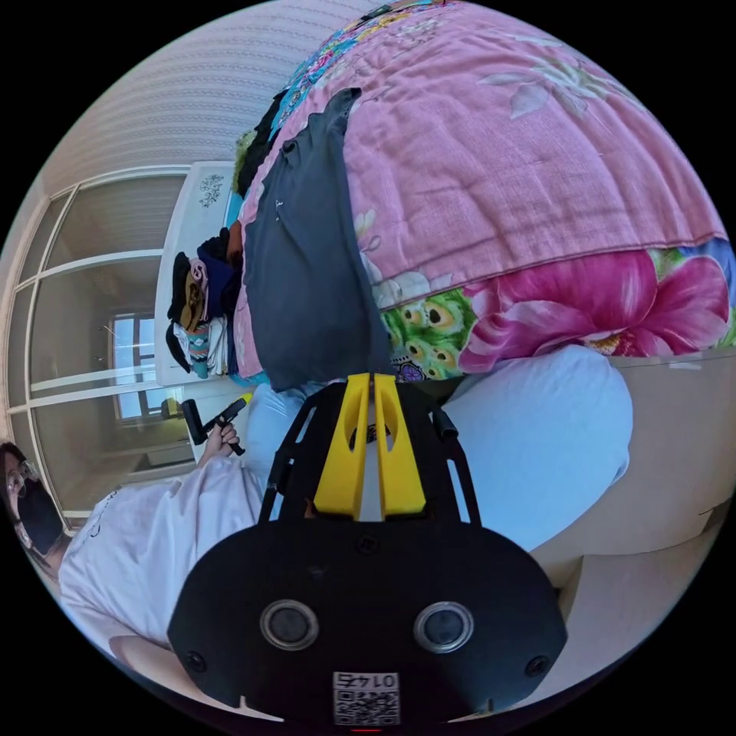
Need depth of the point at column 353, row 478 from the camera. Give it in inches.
2.6 in.
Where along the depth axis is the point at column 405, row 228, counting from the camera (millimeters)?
About 163 mm from the camera.
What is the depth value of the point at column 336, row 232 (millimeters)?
It's about 225 mm away.
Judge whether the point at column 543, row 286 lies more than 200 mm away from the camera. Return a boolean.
False
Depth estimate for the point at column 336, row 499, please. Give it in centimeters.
That's 6.0 cm.
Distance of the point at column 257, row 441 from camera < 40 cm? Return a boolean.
False
